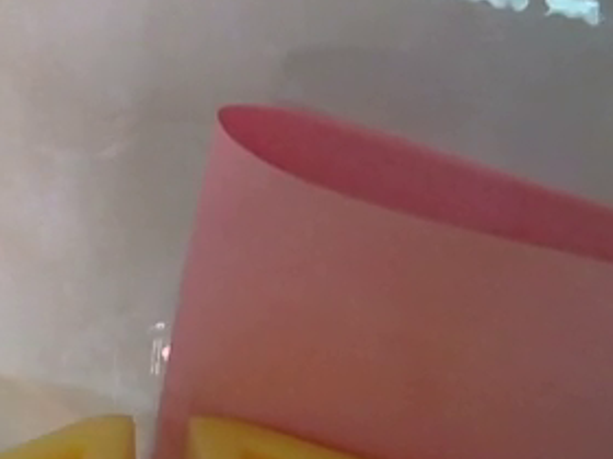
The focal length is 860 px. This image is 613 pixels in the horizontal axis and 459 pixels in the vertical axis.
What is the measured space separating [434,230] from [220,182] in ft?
0.069

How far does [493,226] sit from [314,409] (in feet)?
0.083

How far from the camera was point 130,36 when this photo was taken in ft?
0.273

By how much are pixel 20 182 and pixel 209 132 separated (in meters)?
0.025

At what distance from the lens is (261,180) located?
0.082m

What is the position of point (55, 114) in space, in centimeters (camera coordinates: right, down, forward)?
(-2.7, -1.2, 8.9)

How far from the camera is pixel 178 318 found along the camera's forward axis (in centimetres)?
9.1

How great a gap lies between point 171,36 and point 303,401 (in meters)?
0.037

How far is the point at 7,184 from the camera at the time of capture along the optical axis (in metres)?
0.095

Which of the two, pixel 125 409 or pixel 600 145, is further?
pixel 125 409

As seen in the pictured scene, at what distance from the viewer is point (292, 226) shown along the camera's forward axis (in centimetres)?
8.1

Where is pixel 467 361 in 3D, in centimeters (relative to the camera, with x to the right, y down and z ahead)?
(1.3, 1.1, 7.9)

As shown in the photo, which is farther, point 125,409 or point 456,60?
point 125,409

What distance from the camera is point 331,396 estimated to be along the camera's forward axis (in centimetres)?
8.5

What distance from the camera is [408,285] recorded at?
7.9cm

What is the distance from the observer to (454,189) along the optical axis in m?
0.075

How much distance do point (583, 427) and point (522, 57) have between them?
31mm

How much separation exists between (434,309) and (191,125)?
1.11 inches

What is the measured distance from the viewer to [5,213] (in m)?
0.096

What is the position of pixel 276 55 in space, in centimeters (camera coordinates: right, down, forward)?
(-0.3, -1.6, 7.8)
